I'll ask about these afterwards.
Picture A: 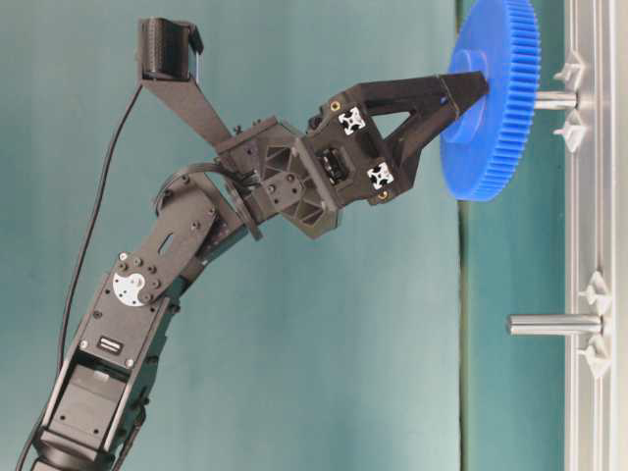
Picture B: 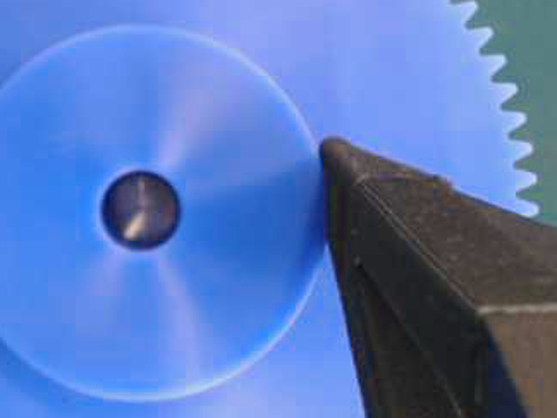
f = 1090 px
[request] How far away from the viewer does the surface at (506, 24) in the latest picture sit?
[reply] That's 21.9 cm.
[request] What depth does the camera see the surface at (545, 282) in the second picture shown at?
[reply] 10.5 cm or so.
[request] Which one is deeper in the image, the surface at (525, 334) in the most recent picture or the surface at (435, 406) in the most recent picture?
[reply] My answer is the surface at (435, 406) in the most recent picture.
